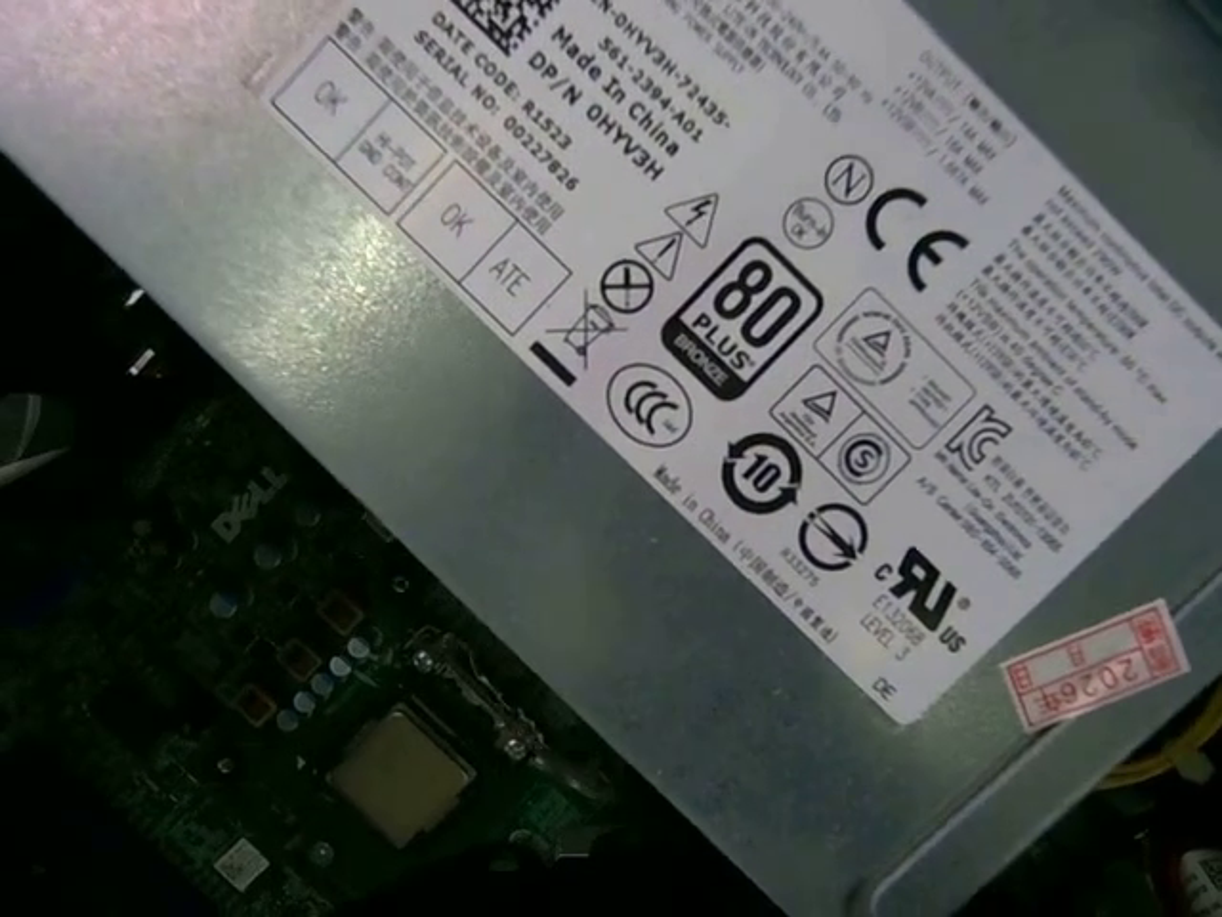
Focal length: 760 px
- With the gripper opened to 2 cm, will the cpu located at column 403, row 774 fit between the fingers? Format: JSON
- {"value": false}
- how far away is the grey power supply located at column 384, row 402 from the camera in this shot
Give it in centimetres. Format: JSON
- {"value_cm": 6.5}
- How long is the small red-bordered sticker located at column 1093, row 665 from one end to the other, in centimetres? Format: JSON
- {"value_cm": 1.5}
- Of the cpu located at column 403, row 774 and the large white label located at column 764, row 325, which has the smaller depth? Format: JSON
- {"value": "large white label"}
